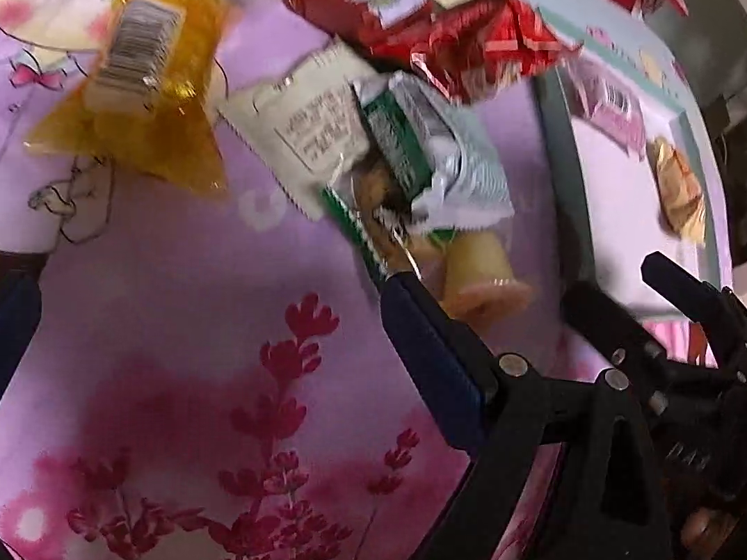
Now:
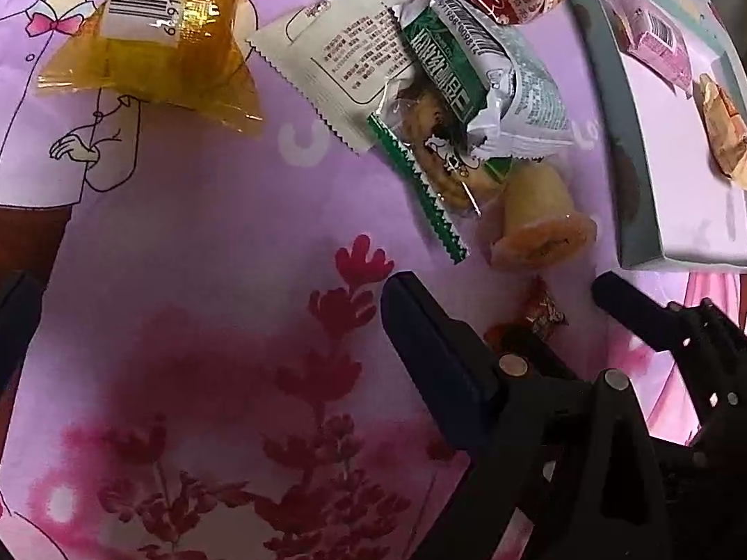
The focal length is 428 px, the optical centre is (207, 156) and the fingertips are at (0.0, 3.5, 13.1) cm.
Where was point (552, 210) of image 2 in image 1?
[489, 275]
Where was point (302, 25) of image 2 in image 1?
[269, 97]
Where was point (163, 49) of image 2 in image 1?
[140, 122]
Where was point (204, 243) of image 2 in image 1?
[167, 296]
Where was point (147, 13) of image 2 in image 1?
[129, 88]
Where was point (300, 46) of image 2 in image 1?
[265, 117]
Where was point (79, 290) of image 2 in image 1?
[53, 332]
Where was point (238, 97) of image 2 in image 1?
[205, 165]
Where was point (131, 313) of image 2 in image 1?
[99, 356]
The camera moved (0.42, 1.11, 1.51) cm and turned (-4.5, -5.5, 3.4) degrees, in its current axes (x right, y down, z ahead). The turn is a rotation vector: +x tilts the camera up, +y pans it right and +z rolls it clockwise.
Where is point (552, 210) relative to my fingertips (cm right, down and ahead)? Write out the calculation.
In image 1: (489, 275)
Lens distortion: too large to triangulate
Depth ≈ 12.2 cm
Right of the camera ≈ 13.0 cm
Down from the camera ≈ 2.0 cm
Offset = (right, down, depth) − fingertips = (13.0, 2.0, 12.2) − (0.0, 3.5, 13.1) = (13.0, -1.5, -0.9) cm
If I closed now, would that point be between the fingertips? no
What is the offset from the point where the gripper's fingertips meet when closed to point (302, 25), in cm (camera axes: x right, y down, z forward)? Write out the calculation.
In image 1: (269, 97)
Lens distortion: too large to triangulate
Depth ≈ 16.5 cm
Right of the camera ≈ 3.9 cm
Down from the camera ≈ -5.3 cm
Offset = (right, down, depth) − fingertips = (3.9, -5.3, 16.5) − (0.0, 3.5, 13.1) = (3.9, -8.8, 3.4) cm
If I closed now, would that point be between the fingertips? no
